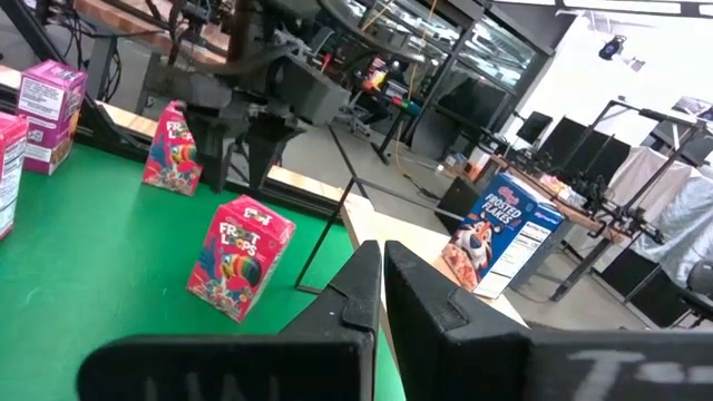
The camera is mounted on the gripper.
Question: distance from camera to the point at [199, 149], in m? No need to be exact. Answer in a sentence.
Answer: The camera depth at the point at [199, 149] is 0.3 m.

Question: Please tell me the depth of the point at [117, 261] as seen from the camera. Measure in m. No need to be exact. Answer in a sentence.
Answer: Seen from the camera, the point at [117, 261] lies at a depth of 0.4 m.

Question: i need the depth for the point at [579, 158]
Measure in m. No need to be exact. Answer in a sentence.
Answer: The distance between the lens and the point at [579, 158] is 3.8 m.

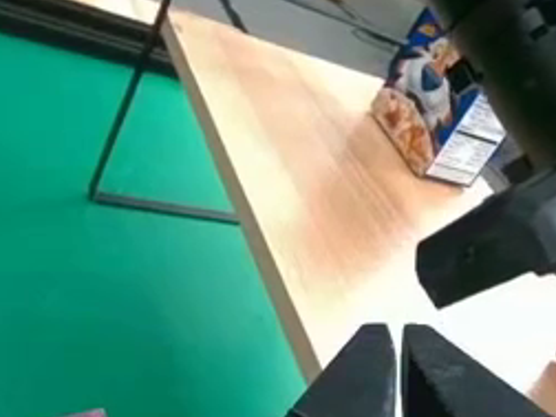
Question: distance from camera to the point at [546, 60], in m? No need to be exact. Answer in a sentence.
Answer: The camera depth at the point at [546, 60] is 0.2 m.

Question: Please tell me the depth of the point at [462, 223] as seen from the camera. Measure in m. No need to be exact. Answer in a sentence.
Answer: Seen from the camera, the point at [462, 223] lies at a depth of 0.2 m.

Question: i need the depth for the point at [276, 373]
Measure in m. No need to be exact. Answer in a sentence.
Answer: The distance between the lens and the point at [276, 373] is 0.4 m.

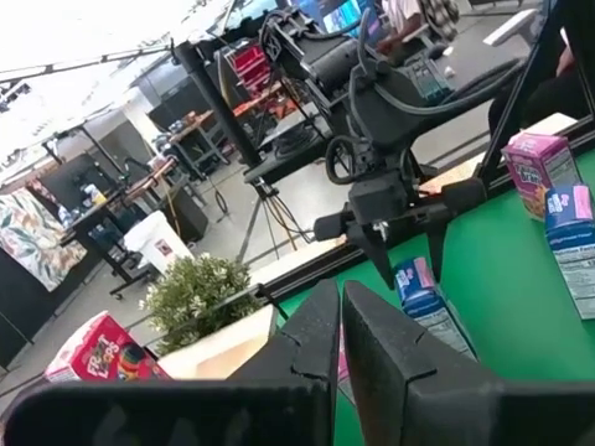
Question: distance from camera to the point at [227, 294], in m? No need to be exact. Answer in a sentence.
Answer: The camera depth at the point at [227, 294] is 0.5 m.

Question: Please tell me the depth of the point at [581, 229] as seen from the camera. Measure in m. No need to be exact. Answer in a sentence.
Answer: Seen from the camera, the point at [581, 229] lies at a depth of 0.4 m.

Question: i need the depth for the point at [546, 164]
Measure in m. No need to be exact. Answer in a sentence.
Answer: The distance between the lens and the point at [546, 164] is 0.5 m.

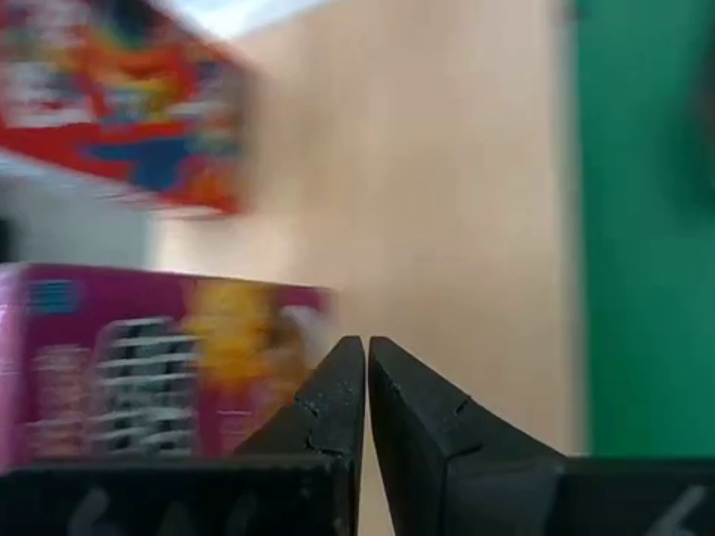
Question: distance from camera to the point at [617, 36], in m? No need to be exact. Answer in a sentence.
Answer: The camera depth at the point at [617, 36] is 0.3 m.

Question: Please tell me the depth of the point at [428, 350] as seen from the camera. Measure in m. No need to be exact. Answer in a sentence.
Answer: Seen from the camera, the point at [428, 350] lies at a depth of 0.2 m.

